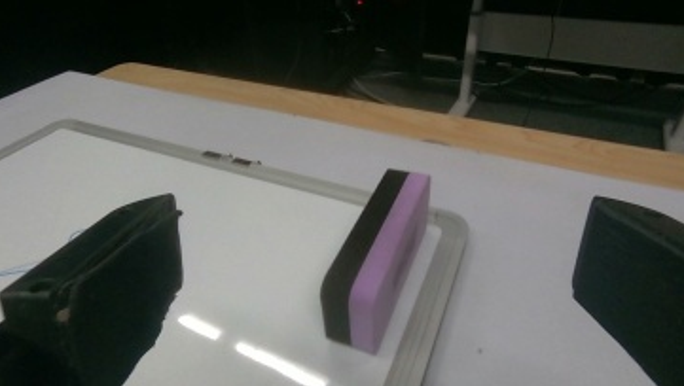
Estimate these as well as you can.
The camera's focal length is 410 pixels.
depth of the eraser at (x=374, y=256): 0.212 m
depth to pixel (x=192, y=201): 0.330 m
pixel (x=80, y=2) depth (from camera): 0.868 m
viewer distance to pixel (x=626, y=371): 0.217 m
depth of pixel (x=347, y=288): 0.198 m
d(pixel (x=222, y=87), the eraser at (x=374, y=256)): 0.442 m
